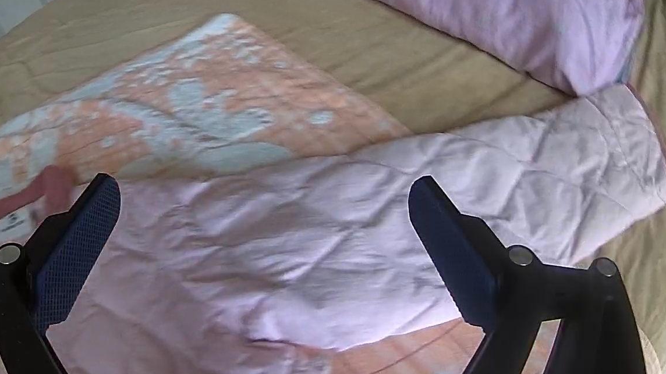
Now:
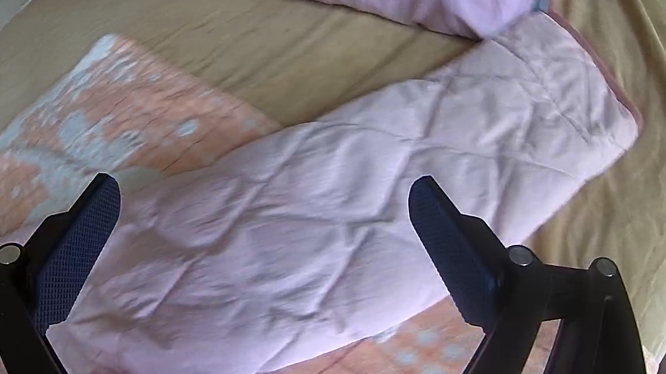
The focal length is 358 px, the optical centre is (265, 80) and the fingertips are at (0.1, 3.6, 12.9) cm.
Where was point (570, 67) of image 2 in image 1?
[638, 131]
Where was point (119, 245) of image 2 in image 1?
[257, 212]
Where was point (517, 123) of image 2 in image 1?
[598, 164]
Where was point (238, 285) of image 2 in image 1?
[389, 256]
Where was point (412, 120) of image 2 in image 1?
[525, 146]
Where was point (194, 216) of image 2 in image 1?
[348, 194]
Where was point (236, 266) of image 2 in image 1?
[388, 239]
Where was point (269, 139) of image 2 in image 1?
[410, 140]
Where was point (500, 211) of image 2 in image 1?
[581, 226]
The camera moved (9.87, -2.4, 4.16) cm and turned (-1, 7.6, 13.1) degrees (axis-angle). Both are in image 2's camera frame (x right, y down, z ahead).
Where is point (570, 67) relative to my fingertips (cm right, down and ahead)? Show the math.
Match in image 1: (638, 131)
Lens distortion: too large to triangulate
Depth by eye ≈ 19.5 cm
Right of the camera ≈ 22.9 cm
Down from the camera ≈ -0.9 cm
From the fingertips = (right, down, depth) − fingertips = (22.9, -0.9, 19.5) − (0.1, 3.6, 12.9) = (22.8, -4.5, 6.6) cm
Between the fingers? no
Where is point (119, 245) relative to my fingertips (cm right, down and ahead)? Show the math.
Match in image 1: (257, 212)
Lens distortion: too large to triangulate
Depth by eye ≈ 25.0 cm
Right of the camera ≈ -11.8 cm
Down from the camera ≈ 13.4 cm
From the fingertips = (right, down, depth) − fingertips = (-11.8, 13.4, 25.0) − (0.1, 3.6, 12.9) = (-11.9, 9.8, 12.1) cm
Between the fingers? no
